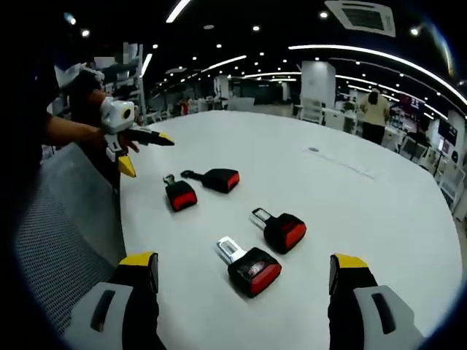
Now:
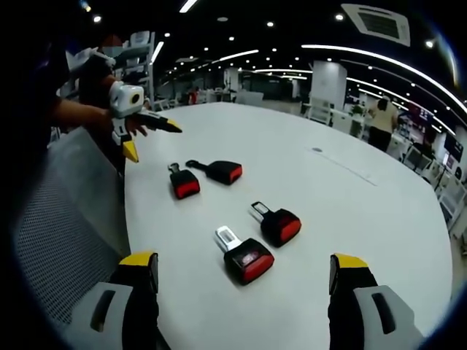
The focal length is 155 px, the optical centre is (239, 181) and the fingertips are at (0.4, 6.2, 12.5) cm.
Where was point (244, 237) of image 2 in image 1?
[248, 246]
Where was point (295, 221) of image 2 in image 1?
[299, 225]
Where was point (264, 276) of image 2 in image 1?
[272, 286]
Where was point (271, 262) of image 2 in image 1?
[279, 271]
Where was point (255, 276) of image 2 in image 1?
[263, 287]
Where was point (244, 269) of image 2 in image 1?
[250, 281]
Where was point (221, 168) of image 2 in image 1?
[217, 176]
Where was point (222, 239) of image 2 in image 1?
[224, 251]
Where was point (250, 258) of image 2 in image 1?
[256, 269]
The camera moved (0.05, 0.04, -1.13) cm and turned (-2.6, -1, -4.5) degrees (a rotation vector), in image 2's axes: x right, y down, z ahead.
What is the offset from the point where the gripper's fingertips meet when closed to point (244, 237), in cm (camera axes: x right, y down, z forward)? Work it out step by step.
Same point in image 1: (248, 246)
Lens distortion: small
Without the rotation = (248, 246) rotated by (2.6, 1, 4.5) degrees = (246, 239)
Disparity in x = 246 - 244 = 2 px, too small to triangulate
Depth by eye ~ 22.6 cm
Right of the camera ~ 0.9 cm
Down from the camera ~ 8.5 cm
Offset = (right, down, depth) - fingertips = (0.9, 8.5, 22.6) - (0.4, 6.2, 12.5) = (0.5, 2.3, 10.1) cm
Between the fingers? no
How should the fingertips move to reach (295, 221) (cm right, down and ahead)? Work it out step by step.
Same point in image 1: (299, 225)
Lens distortion: small
Without the rotation = (299, 225) rotated by (2.6, 1, 4.5) degrees = (298, 222)
Disparity in x = 298 - 295 = 3 px, too small to triangulate
Depth by eye ~ 21.4 cm
Right of the camera ~ 8.3 cm
Down from the camera ~ 5.9 cm
Offset = (right, down, depth) - fingertips = (8.3, 5.9, 21.4) - (0.4, 6.2, 12.5) = (7.9, -0.3, 8.9) cm
Between the fingers? no
